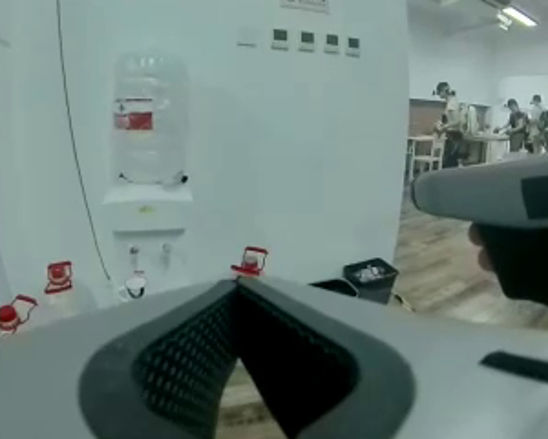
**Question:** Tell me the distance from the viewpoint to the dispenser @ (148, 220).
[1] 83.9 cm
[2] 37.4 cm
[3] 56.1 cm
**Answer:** [1]

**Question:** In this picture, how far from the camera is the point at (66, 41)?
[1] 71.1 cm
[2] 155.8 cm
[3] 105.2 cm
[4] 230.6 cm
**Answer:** [1]

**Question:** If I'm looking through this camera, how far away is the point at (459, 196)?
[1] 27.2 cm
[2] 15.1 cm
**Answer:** [2]

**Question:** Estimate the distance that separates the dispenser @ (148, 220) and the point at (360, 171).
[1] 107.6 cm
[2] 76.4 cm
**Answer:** [1]

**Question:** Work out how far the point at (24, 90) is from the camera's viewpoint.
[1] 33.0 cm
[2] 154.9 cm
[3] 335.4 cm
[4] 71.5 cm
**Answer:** [4]

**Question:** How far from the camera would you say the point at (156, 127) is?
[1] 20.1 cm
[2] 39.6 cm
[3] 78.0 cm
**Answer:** [3]

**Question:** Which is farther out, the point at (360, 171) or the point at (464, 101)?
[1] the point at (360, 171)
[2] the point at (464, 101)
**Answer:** [2]

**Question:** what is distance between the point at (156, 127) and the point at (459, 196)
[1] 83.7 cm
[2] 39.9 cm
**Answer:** [1]

